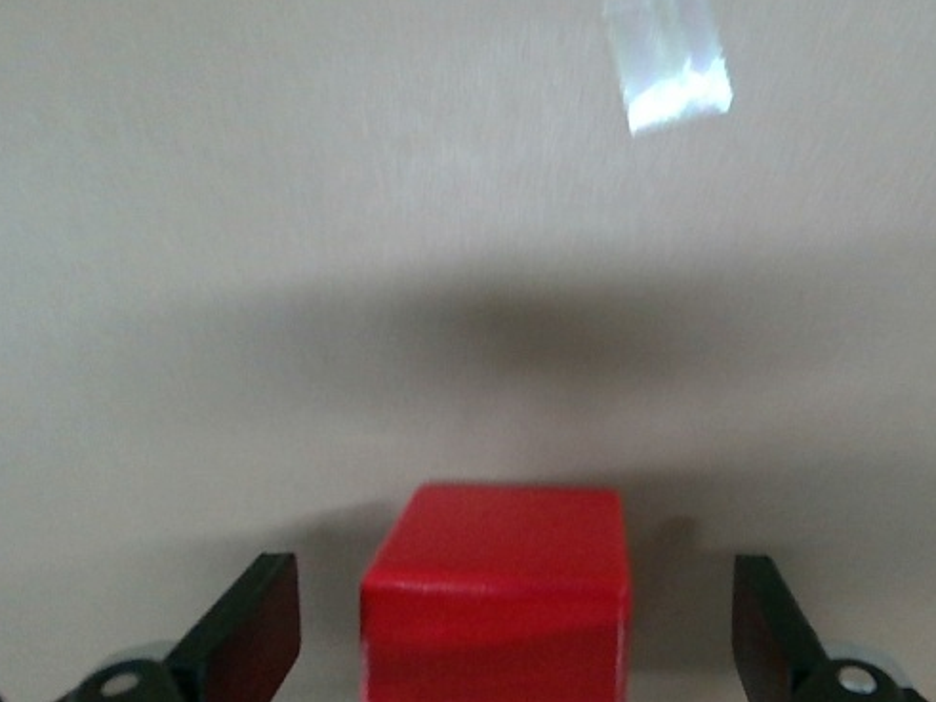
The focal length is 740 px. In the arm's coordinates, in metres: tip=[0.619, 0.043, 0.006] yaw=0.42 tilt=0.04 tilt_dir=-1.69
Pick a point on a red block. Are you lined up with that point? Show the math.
Red block: pixel (496, 609)
Where the gripper would land: (518, 571)
Offset right in the image ≈ -0.001 m
Offset up in the image ≈ 0.009 m, ignoring height (the point only appears below the landing spot because of the viewpoint)
Image right, in the arm's axes = (cos(yaw), sin(yaw)) = (cos(0.42), sin(0.42)) = (0.913, 0.408)
Image up, in the arm's axes = (-sin(yaw), cos(yaw)) = (-0.408, 0.913)
Move = offset right × image right + offset up × image up = -0.001 × (0.913, 0.408) + 0.009 × (-0.408, 0.913) = (-0.005, 0.008) m
Target = tip + move = (0.619, 0.043) + (-0.005, 0.008) = (0.614, 0.051) m
Distance to move = √((-0.005)² + 0.008²) = 0.009 m
Lined up (within 0.02 m)? 0.009 < 0.02, so yes
